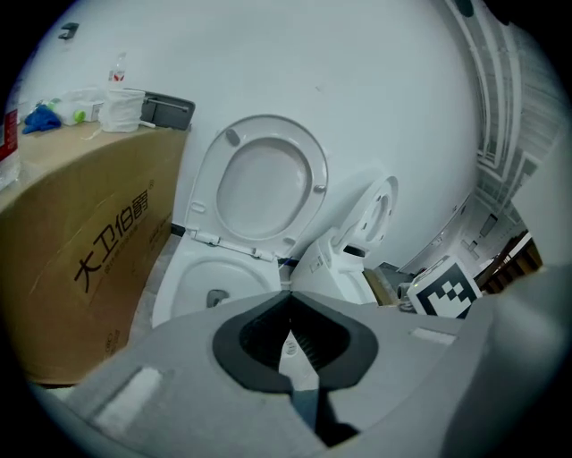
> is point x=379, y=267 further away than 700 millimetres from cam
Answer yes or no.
Yes
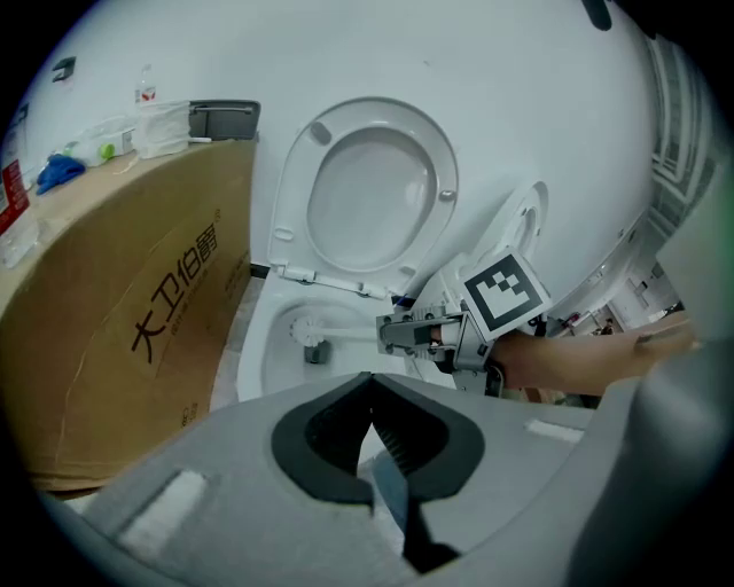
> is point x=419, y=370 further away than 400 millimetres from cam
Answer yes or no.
Yes
